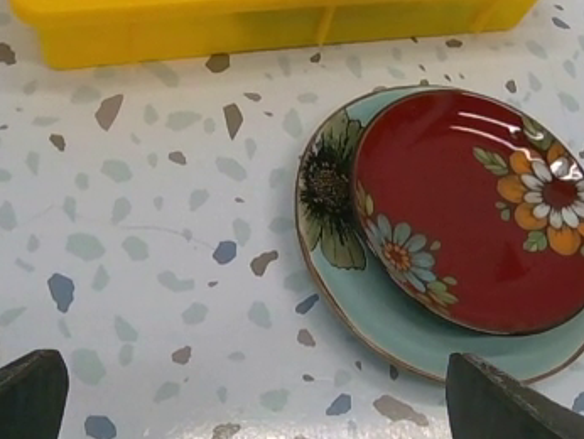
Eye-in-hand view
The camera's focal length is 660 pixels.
In this picture, how far from the camera is the point at (48, 178), in centimetres? Answer: 36.3
In this picture, how far from the camera is the point at (262, 137), in centimetres? Answer: 40.8
In this picture, how far from the camera is the point at (76, 14), in centimetres? Answer: 34.6
In this picture, how far from the camera is the point at (372, 277), in centimetres? Answer: 36.6
In this picture, how far from the camera is the point at (451, 120), in centimetres? Answer: 40.9
In this picture, how far from the camera is the point at (289, 257), in centimetres? Answer: 37.3
Taking 20 centimetres as the threshold, is the point at (49, 228) beyond it from the camera? Reply YES or NO. Answer: YES
Distance between the point at (451, 120) and the point at (372, 277) please
Use centimetres. Answer: 11.5
